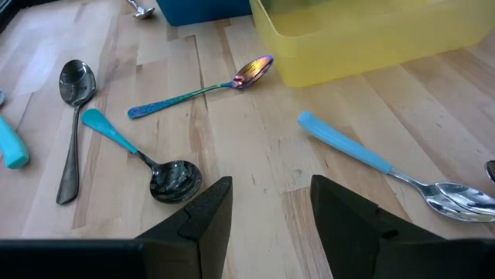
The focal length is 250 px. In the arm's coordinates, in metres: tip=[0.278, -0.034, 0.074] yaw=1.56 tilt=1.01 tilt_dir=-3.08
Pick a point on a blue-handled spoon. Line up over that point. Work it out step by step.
Blue-handled spoon: pixel (387, 167)
Where the gripper would land: (280, 244)
Offset right in the picture ≈ 0.090 m
Offset up in the picture ≈ 0.055 m
Picture right, in the arm's axes = (cos(yaw), sin(yaw)) = (cos(1.56), sin(1.56)) = (0.011, 1.000)
Picture up, in the arm's axes = (-sin(yaw), cos(yaw)) = (-1.000, 0.011)
Move = offset right × picture right + offset up × picture up = 0.090 × (0.011, 1.000) + 0.055 × (-1.000, 0.011) = (-0.054, 0.091) m
Target = tip + move = (0.278, -0.034) + (-0.054, 0.091) = (0.224, 0.057) m
Length of the move = √((-0.054)² + 0.091²) = 0.106 m
Lined up before the move (within 0.02 m)? 0.106 ≥ 0.02, so no
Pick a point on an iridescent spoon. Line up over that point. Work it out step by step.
Iridescent spoon: pixel (250, 72)
Where the gripper would land: (280, 244)
Offset right in the picture ≈ -0.018 m
Offset up in the picture ≈ 0.182 m
Picture right, in the arm's axes = (cos(yaw), sin(yaw)) = (cos(1.56), sin(1.56)) = (0.011, 1.000)
Picture up, in the arm's axes = (-sin(yaw), cos(yaw)) = (-1.000, 0.011)
Move = offset right × picture right + offset up × picture up = -0.018 × (0.011, 1.000) + 0.182 × (-1.000, 0.011) = (-0.182, -0.016) m
Target = tip + move = (0.278, -0.034) + (-0.182, -0.016) = (0.096, -0.050) m
Length of the move = √((-0.182)² + (-0.016)²) = 0.183 m
Lined up before the move (within 0.02 m)? 0.183 ≥ 0.02, so no
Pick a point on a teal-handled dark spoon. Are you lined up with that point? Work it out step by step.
Teal-handled dark spoon: pixel (143, 159)
Where the gripper would land: (280, 244)
Offset right in the picture ≈ -0.124 m
Offset up in the picture ≈ 0.082 m
Picture right, in the arm's axes = (cos(yaw), sin(yaw)) = (cos(1.56), sin(1.56)) = (0.011, 1.000)
Picture up, in the arm's axes = (-sin(yaw), cos(yaw)) = (-1.000, 0.011)
Move = offset right × picture right + offset up × picture up = -0.124 × (0.011, 1.000) + 0.082 × (-1.000, 0.011) = (-0.083, -0.123) m
Target = tip + move = (0.278, -0.034) + (-0.083, -0.123) = (0.195, -0.157) m
Length of the move = √((-0.083)² + (-0.123)²) = 0.148 m
Lined up (within 0.02 m)? 0.148 ≥ 0.02, so no
